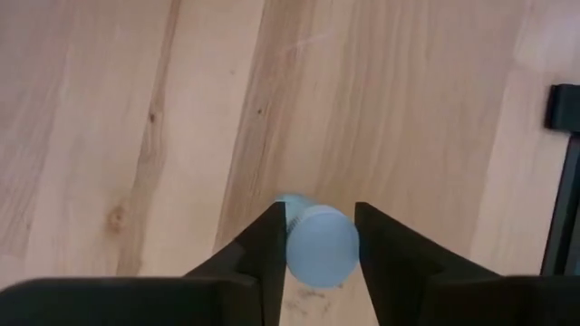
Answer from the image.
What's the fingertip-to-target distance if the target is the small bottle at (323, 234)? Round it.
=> 1cm.
